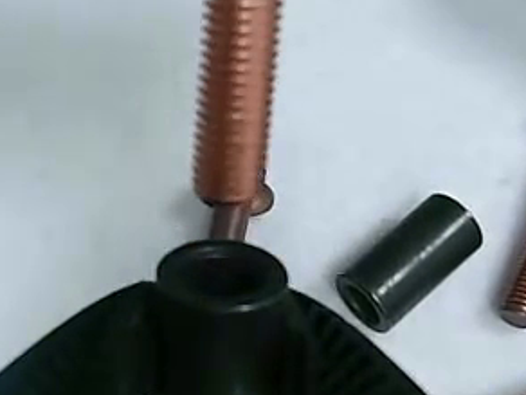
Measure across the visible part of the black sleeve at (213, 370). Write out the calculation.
True span ≈ 1.9 cm
Opposite edges: (154, 368), (283, 374)
Span in pixels = √((283 − 154)² + (374 − 368)²) = 129 px
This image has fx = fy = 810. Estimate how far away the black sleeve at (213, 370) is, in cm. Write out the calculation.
Depth = focal length × true span / span in pixels = 810 × 1.9 / 129 = 11.9 cm
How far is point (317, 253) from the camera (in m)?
0.210
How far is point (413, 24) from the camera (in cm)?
25.3
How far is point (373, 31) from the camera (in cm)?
25.3
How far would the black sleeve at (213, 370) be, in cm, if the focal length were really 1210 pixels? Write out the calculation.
Depth = focal length × true span / span in pixels = 1210 × 1.9 / 129 = 17.8 cm
